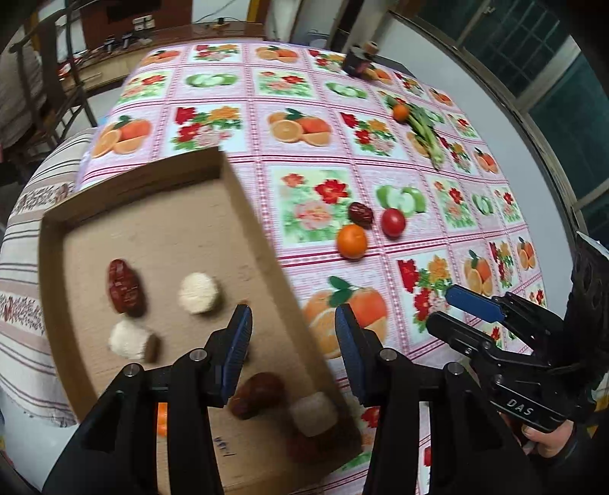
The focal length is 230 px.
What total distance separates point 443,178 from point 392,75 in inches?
13.69

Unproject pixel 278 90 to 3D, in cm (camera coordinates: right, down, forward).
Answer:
(-2.3, -25.3, 31.2)

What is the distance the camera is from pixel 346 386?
19.2 centimetres

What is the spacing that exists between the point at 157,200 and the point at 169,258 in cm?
6.4

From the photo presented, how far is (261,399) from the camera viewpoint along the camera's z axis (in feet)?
0.48

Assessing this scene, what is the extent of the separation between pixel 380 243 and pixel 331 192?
81mm

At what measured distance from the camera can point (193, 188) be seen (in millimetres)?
219

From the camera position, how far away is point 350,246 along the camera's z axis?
220 millimetres

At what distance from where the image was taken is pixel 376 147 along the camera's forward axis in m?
0.31

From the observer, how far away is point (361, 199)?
0.27 m

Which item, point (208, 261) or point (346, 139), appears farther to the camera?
point (346, 139)

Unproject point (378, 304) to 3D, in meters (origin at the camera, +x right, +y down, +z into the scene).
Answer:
(0.088, 0.057, 0.227)

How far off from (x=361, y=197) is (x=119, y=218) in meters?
0.27

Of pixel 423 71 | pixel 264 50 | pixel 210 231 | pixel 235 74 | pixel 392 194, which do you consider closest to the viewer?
pixel 210 231

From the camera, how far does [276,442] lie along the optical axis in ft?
0.50

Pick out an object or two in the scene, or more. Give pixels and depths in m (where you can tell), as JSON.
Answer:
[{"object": "striped cushion", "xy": [23, 229]}, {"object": "shallow cardboard box", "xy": [251, 213], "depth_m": 0.193}]

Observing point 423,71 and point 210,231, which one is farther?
point 423,71

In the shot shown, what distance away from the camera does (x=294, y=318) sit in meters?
0.18
